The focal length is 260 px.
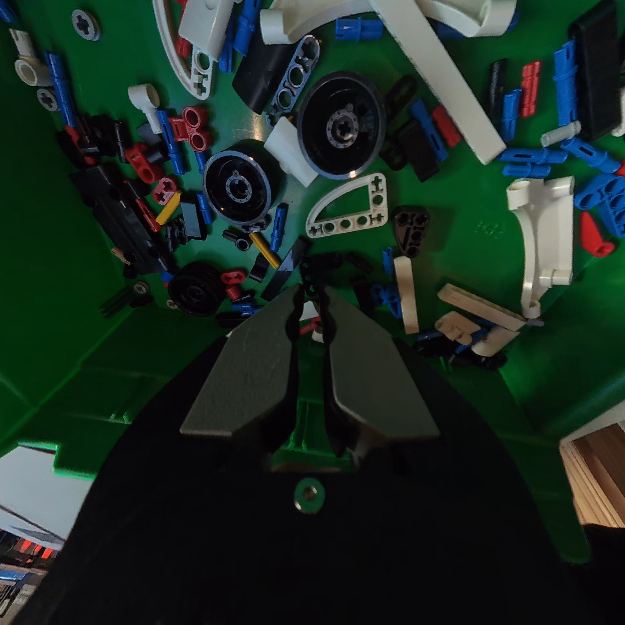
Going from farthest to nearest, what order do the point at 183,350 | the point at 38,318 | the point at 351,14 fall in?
the point at 183,350, the point at 38,318, the point at 351,14

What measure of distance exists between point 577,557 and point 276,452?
0.457 ft

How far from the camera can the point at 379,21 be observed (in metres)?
0.085

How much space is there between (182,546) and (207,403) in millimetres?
32

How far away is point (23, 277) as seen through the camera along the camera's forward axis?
0.119 metres

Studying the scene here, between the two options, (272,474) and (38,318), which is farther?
(38,318)

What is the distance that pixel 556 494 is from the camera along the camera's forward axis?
0.130 metres

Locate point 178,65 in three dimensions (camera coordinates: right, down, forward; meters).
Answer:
(-0.050, -0.092, 0.097)

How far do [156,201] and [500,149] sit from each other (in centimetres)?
15.3

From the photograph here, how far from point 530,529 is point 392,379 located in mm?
40

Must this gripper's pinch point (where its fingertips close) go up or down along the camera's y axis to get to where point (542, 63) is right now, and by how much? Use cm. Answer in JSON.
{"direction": "up", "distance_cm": 7.0}

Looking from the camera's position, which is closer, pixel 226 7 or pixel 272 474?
pixel 272 474

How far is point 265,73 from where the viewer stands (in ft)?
0.305

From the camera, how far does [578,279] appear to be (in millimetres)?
136

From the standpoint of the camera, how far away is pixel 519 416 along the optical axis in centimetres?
15.8

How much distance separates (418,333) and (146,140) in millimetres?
178

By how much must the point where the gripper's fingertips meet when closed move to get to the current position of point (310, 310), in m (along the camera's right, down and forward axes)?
(-0.001, 0.014, 0.009)

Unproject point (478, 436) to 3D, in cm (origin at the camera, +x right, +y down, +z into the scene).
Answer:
(4.0, 3.0, 6.4)

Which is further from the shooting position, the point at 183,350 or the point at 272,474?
the point at 183,350

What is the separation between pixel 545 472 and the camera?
0.450 feet

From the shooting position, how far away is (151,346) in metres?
0.166

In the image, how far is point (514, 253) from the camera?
133 mm

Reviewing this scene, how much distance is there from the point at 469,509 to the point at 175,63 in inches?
6.25

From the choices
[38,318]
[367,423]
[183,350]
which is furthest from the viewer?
[183,350]

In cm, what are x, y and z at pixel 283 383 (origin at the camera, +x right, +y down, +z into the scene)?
(-0.9, 2.1, 7.7)

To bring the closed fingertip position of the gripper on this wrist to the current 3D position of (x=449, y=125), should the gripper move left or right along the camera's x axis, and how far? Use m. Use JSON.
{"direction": "right", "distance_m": 0.052}

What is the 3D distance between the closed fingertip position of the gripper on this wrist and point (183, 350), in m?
0.092
